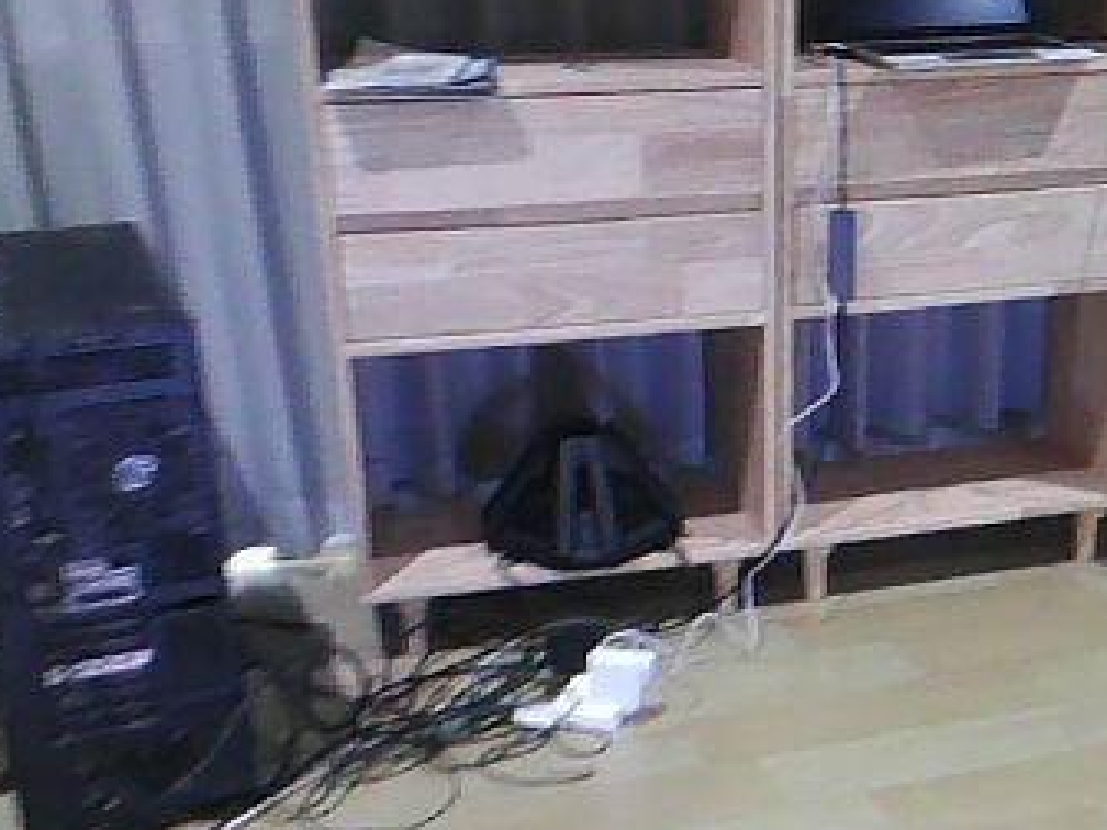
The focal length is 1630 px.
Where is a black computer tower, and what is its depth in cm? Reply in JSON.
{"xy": [64, 347], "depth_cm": 159.5}
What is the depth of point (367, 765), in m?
1.962
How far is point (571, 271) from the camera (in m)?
2.054
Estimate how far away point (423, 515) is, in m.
2.401
